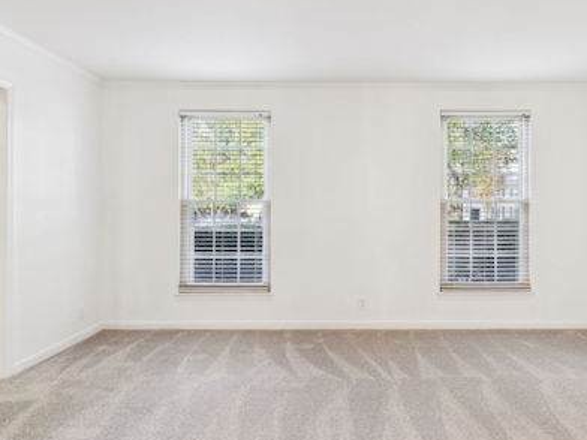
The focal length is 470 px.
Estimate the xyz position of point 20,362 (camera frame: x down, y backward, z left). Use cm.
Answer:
(112, -398, 212)

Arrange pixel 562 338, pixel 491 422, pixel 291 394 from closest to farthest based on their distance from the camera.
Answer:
pixel 491 422 < pixel 291 394 < pixel 562 338

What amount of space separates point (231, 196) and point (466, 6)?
122 inches

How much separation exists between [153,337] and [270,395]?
200cm

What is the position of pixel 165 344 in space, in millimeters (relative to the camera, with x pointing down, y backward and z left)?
(1171, -4590, 1176)

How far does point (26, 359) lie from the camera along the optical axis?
4054mm

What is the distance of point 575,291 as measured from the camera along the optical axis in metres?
4.71

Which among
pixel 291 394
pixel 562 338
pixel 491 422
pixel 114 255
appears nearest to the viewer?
pixel 491 422

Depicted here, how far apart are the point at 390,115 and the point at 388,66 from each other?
715 millimetres

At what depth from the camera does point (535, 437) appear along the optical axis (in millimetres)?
2515

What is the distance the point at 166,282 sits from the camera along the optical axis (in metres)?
5.19

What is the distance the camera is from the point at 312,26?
131 inches

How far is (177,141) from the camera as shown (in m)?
5.13

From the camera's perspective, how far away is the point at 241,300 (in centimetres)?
510

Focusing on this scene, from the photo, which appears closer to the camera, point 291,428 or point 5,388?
point 291,428

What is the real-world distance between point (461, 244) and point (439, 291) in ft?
1.85

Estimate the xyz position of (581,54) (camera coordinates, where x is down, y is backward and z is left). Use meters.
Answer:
(-1.42, -3.69, -2.47)

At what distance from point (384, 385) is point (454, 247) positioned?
6.83 ft

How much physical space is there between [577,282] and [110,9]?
4959 mm

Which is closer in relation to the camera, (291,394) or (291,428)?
(291,428)

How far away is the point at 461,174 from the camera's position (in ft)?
16.0

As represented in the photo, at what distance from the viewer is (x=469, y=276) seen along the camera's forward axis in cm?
489

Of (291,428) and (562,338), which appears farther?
(562,338)
